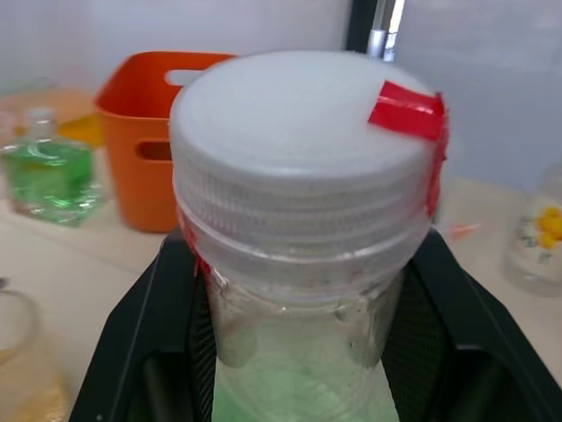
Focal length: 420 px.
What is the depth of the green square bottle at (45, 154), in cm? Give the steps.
Actual size ≈ 13.2 cm
Edges: (35, 107), (61, 223)
Size in pixels = sqrt((61 - 35)^2 + (223 - 107)^2) = 119 px
Depth = focal length * actual size / size in pixels = 420 * 13.2 / 119 = 46.6 cm
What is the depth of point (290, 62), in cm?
7.2
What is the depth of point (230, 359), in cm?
7.6
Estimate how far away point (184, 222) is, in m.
0.06
